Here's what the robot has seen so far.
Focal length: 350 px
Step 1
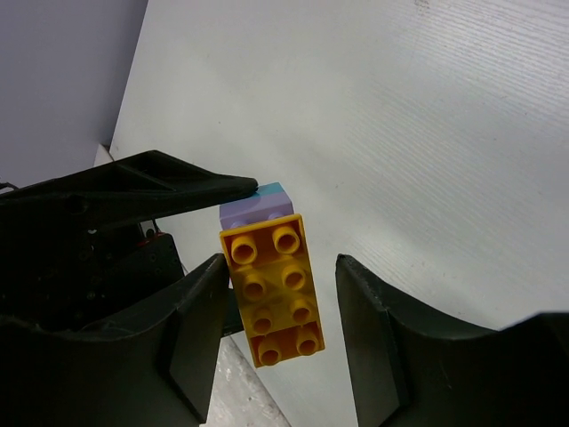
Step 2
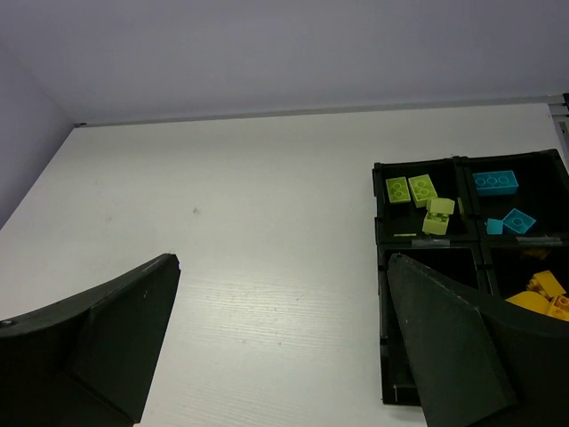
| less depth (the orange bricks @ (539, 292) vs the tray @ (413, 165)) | The orange bricks |
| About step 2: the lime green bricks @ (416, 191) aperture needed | 36 mm |
